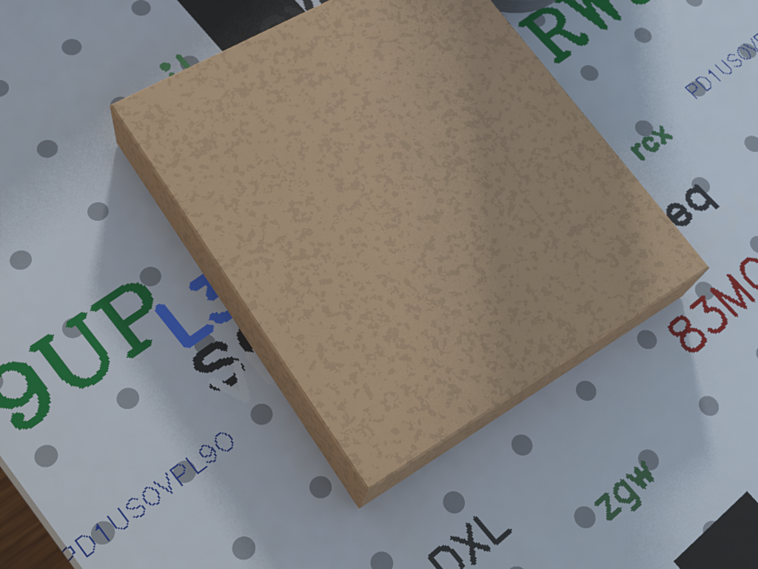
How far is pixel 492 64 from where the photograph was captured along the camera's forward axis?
0.43 metres

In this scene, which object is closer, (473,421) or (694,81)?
(473,421)

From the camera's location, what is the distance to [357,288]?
389 millimetres

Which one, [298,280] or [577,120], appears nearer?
[298,280]

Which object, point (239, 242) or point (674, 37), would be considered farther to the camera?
point (674, 37)

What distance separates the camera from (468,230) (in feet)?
1.32

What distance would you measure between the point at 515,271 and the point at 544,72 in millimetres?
87

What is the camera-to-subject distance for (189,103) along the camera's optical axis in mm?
410

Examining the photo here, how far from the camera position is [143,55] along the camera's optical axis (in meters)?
0.45

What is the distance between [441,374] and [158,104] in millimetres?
144

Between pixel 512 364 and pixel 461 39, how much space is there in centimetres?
13.5

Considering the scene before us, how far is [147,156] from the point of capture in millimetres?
399

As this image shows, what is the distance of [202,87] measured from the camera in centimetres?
41.3

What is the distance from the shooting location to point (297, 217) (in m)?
0.40

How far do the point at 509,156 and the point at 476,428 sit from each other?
10.3cm

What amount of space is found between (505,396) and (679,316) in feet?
0.31

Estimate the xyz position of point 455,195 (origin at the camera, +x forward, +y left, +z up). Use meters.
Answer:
(0.408, -0.028, 0.033)

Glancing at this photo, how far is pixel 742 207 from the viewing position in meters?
0.46

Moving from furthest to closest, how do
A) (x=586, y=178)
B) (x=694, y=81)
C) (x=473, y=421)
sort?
(x=694, y=81) → (x=586, y=178) → (x=473, y=421)

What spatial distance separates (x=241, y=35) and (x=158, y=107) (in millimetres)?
68

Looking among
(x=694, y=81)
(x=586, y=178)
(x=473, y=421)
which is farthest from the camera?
(x=694, y=81)

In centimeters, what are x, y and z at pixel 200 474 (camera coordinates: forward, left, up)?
(38.6, 6.2, -6.6)

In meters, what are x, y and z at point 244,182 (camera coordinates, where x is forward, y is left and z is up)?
(0.400, 0.048, 0.037)
